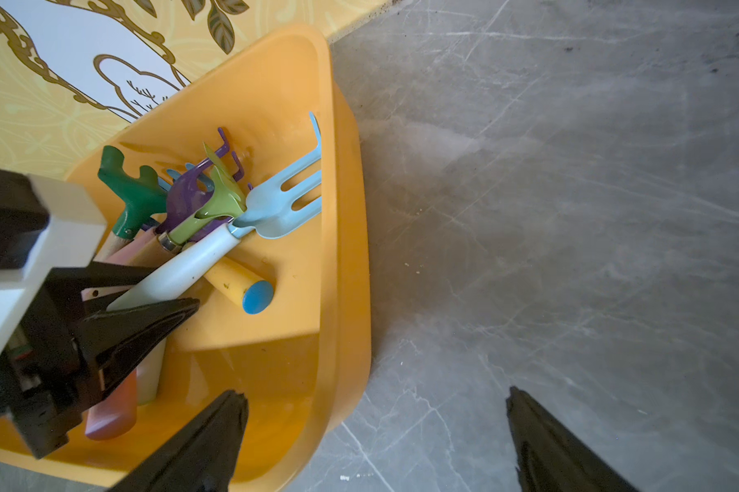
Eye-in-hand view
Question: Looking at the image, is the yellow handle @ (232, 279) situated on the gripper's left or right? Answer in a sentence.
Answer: The answer is left.

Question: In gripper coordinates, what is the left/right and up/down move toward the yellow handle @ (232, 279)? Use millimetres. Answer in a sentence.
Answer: Go 103 mm to the left and 27 mm down.

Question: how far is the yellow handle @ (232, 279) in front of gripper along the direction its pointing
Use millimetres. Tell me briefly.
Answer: Looks like 115 mm.

